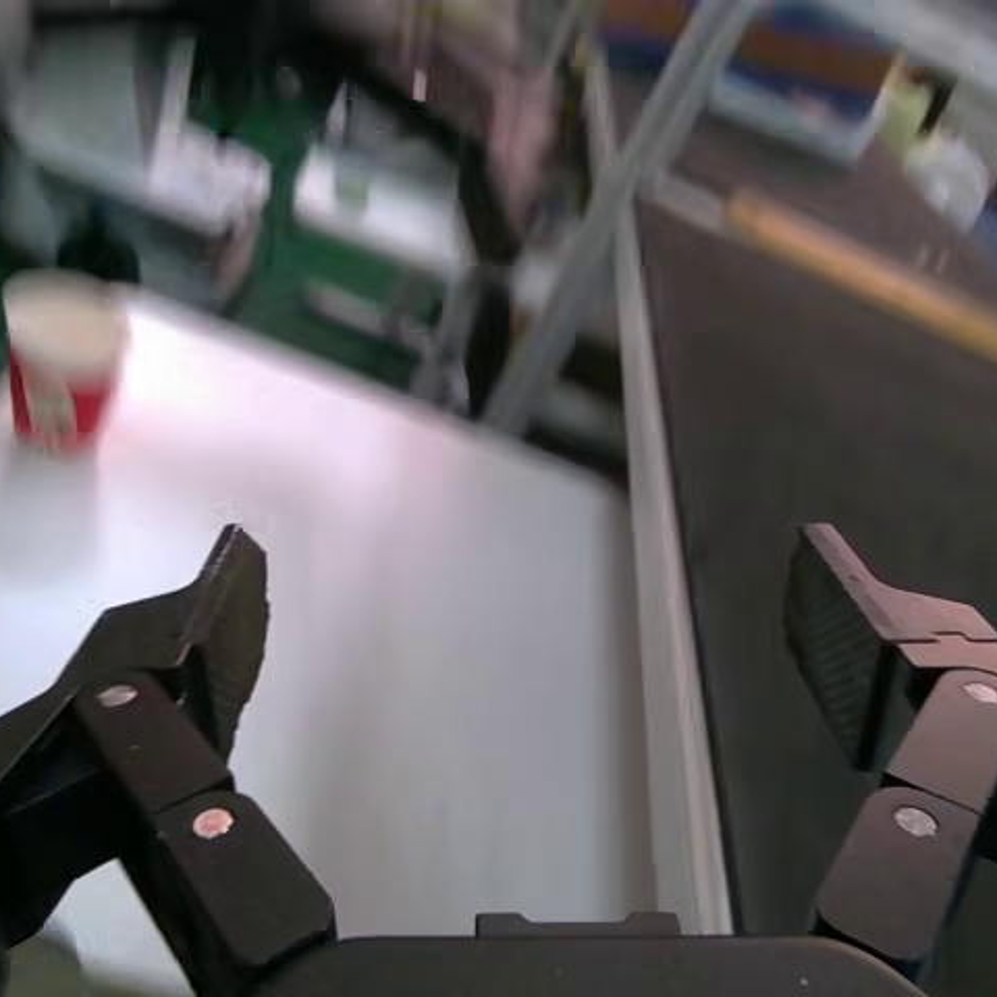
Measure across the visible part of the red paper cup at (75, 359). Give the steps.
Real span ≈ 6.5 cm
Opposite edges: (11, 365), (120, 356)
Span in pixels = sqrt((120 - 11)^2 + (365 - 356)^2) = 109 px
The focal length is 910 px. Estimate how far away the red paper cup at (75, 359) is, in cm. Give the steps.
Depth = focal length * real span / span in pixels = 910 * 6.5 / 109 = 54.3 cm
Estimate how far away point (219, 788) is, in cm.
8.7
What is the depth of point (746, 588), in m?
0.421
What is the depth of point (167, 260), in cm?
197.0
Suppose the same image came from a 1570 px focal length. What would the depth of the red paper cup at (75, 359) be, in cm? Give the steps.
Depth = focal length * real span / span in pixels = 1570 * 6.5 / 109 = 93.6 cm
